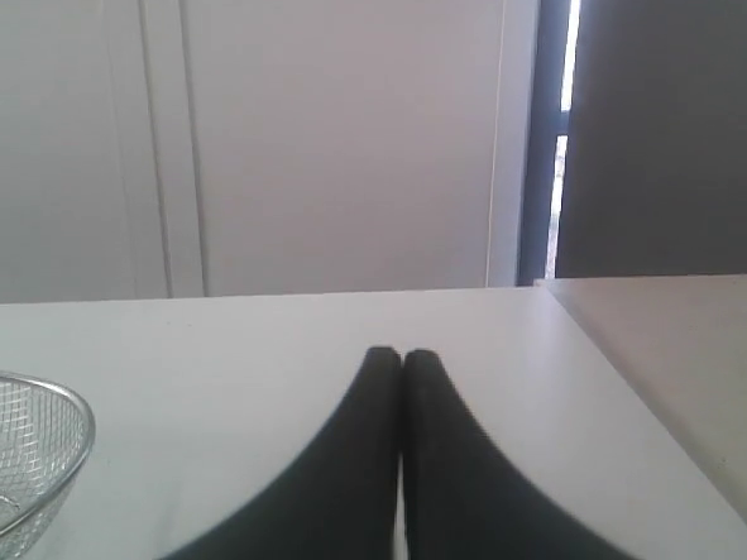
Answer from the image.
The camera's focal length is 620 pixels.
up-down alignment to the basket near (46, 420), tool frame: 21.2 cm down.
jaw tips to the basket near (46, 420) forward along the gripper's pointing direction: 27.6 cm.
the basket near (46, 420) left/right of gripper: Left.
